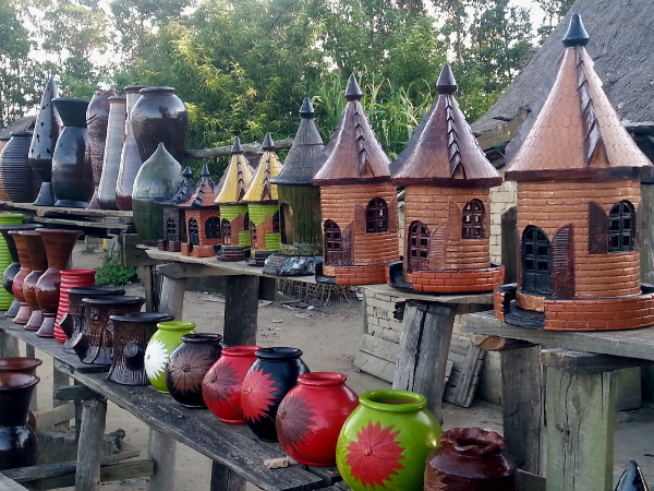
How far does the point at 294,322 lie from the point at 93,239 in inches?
376

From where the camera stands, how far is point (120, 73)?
17.4 meters

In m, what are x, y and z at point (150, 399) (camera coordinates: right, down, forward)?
(-0.84, 0.73, 3.35)

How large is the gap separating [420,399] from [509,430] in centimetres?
83

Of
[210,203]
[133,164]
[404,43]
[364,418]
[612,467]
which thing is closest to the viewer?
[612,467]

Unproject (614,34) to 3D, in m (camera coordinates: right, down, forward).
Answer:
(3.16, -2.32, 7.73)

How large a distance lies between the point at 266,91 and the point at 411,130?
5.20 metres

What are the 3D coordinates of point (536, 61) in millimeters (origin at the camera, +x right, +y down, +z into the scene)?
(2655, -2324, 8891)

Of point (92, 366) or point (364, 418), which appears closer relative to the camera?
point (364, 418)

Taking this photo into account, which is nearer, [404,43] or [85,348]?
[85,348]

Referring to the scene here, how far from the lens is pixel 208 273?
3.91 meters

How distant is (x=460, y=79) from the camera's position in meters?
15.4

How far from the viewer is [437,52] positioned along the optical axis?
45.8ft

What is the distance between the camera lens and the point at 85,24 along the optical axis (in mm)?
24188

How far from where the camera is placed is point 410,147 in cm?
238

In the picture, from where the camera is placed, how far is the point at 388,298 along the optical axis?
27.1 ft

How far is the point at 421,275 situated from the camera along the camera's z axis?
2.28 meters

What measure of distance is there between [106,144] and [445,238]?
9.88 feet

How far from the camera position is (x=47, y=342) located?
14.5 feet

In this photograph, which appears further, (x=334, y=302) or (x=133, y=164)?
(x=334, y=302)

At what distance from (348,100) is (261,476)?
142 cm

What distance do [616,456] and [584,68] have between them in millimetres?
4532

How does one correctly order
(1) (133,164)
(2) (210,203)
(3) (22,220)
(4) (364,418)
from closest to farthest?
(4) (364,418), (2) (210,203), (1) (133,164), (3) (22,220)
